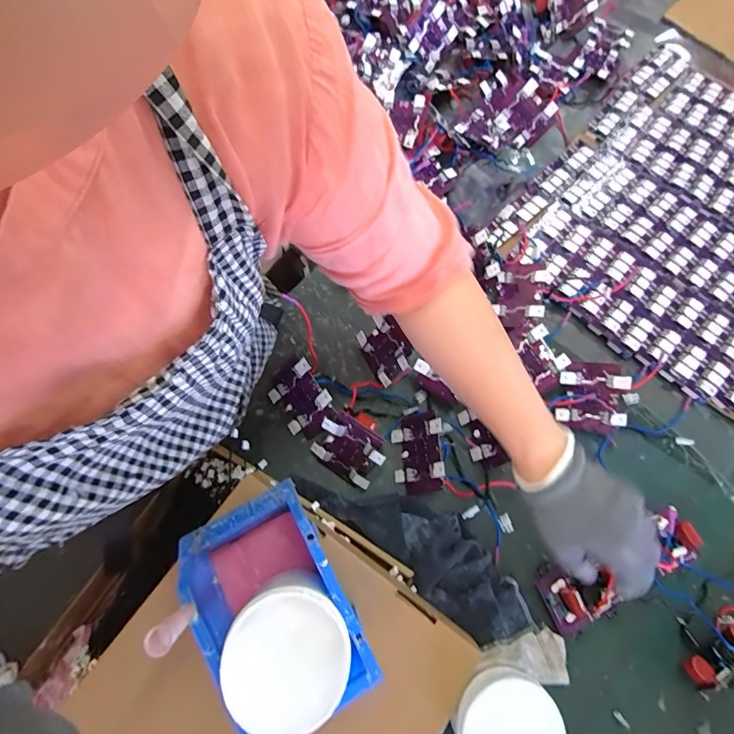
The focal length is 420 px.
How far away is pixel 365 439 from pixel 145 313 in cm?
33.8

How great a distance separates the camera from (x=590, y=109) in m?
0.804

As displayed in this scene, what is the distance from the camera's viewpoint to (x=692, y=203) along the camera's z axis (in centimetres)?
72.2

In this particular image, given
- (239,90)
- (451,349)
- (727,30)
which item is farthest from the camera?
(727,30)

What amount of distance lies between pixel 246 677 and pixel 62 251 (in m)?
0.318

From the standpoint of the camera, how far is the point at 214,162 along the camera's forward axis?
0.185 metres

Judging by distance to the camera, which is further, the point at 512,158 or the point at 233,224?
the point at 512,158

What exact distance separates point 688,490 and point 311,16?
2.292 feet

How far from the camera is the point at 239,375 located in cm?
38.7

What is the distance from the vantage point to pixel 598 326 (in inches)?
25.30

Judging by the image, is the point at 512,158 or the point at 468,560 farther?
the point at 512,158

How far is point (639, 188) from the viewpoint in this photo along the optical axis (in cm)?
72.9

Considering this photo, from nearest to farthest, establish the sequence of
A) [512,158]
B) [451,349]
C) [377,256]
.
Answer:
[377,256], [451,349], [512,158]

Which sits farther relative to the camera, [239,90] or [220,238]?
[220,238]

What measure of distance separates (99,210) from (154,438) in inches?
7.28

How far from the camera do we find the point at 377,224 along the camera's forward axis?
0.913 ft

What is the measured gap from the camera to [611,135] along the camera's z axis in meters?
0.766

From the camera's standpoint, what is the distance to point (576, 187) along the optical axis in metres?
0.716

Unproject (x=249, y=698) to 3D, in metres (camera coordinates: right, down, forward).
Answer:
(-0.085, 0.239, 0.319)

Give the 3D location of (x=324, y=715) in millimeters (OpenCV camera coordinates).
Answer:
(-30, 254, 320)

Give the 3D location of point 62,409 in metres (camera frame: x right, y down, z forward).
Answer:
(-0.153, 0.021, 0.220)

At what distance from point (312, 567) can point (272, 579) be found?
4.0cm

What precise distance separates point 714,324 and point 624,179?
0.965ft
